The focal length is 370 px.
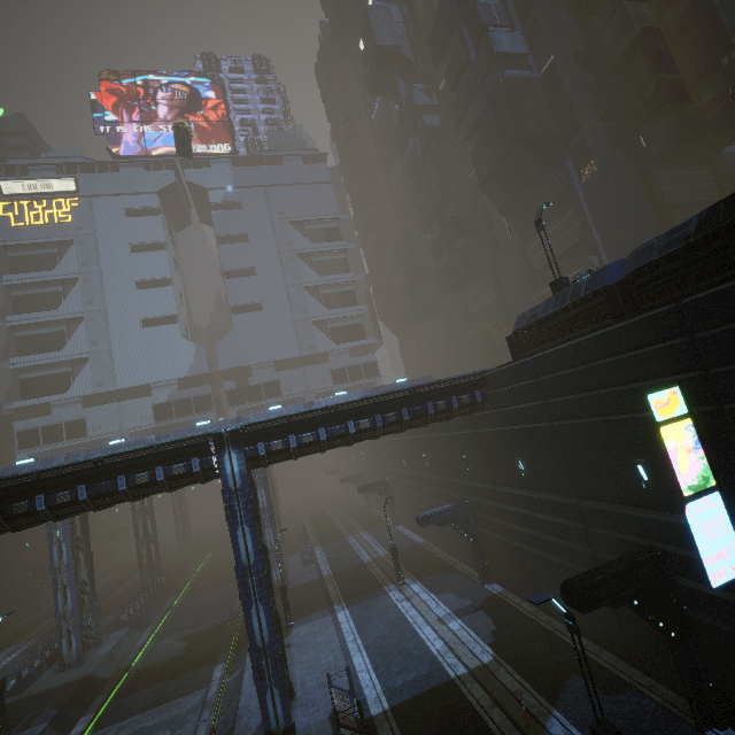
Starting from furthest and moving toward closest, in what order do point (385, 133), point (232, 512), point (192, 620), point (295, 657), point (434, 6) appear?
point (385, 133) → point (434, 6) → point (192, 620) → point (295, 657) → point (232, 512)

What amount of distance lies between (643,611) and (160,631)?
112 ft

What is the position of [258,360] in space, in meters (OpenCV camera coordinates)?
(-16.57, -1.14, 56.12)

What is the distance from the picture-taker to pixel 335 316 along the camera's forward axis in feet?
198

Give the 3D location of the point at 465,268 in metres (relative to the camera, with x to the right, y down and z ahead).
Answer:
(10.50, -10.62, 39.28)

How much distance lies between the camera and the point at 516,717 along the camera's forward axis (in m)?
12.6

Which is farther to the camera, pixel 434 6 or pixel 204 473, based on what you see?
pixel 434 6

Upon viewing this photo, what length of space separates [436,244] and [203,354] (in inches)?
1442

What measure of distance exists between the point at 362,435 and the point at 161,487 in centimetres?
855

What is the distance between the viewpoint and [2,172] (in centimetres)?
5356

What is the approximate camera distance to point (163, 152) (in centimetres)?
5972

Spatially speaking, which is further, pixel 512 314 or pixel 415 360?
pixel 415 360

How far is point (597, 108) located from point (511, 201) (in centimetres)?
809

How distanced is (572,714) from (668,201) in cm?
3097

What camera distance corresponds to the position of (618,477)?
1268 centimetres

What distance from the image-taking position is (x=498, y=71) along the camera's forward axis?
29.6m

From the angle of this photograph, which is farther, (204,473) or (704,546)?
(204,473)

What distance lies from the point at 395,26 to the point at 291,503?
76.2m

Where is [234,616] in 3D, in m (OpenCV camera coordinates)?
(-9.88, 18.51, 27.36)

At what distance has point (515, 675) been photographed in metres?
14.4

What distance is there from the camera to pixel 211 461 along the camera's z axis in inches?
599

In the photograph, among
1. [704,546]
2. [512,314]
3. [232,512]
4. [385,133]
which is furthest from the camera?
[385,133]

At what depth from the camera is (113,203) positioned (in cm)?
5628
